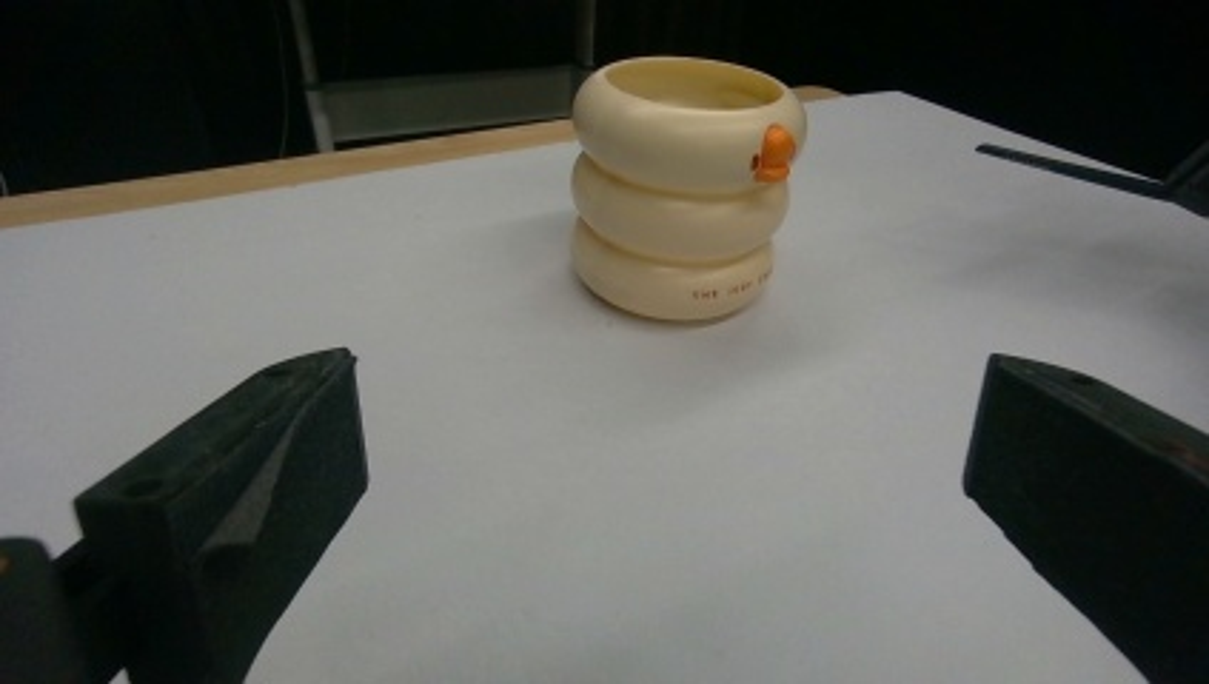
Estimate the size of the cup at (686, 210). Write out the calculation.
Real span ≈ 12.9 cm
Endpoints: (682, 321), (692, 59)
Apparent span = √((692 - 682)² + (321 - 59)²) = 262 px
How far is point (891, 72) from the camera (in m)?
1.254
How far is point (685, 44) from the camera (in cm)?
222.3
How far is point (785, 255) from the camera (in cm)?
35.5
